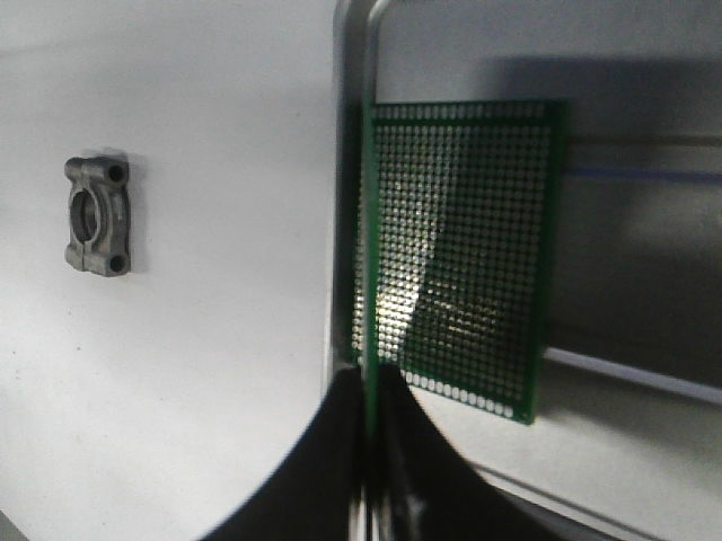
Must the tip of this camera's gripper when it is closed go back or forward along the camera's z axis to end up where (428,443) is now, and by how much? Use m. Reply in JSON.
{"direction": "back", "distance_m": 0.033}

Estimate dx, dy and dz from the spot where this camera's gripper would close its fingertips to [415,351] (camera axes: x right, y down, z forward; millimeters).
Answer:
(14, -5, 43)

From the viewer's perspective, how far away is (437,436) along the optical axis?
8.6cm

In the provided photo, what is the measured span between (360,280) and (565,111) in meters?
0.074

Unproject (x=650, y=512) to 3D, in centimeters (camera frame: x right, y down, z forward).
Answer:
(6.5, 5.7, 12.5)

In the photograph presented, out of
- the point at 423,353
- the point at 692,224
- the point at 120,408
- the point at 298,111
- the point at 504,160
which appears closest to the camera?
the point at 692,224

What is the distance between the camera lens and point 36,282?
0.326m

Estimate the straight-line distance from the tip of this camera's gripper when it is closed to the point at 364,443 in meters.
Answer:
0.022

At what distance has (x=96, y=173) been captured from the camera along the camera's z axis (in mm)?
245

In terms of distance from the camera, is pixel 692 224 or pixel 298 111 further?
pixel 298 111

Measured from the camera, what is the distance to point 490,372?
14.5 centimetres

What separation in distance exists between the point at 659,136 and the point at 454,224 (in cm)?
5.1

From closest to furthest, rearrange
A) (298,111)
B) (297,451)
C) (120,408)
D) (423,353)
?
(297,451) < (423,353) < (298,111) < (120,408)

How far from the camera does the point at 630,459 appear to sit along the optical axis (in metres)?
0.127

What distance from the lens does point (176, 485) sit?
0.834 feet

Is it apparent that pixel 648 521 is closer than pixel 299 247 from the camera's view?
Yes

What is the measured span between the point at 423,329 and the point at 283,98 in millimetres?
90

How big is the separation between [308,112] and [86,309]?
0.183m

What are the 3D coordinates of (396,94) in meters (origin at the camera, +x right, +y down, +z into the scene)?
(0.011, -0.045, 0.154)

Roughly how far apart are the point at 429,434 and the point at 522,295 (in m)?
0.062

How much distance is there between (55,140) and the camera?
29.1cm

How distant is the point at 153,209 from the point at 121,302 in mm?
56

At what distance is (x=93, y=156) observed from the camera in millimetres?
269

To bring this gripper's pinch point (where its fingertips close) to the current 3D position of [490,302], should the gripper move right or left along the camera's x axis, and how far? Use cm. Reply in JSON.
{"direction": "right", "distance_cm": 3.1}

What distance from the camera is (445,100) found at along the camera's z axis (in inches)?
5.72

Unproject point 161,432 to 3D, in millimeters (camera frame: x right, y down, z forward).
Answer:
(-90, 80, 257)

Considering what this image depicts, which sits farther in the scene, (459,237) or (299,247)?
(299,247)
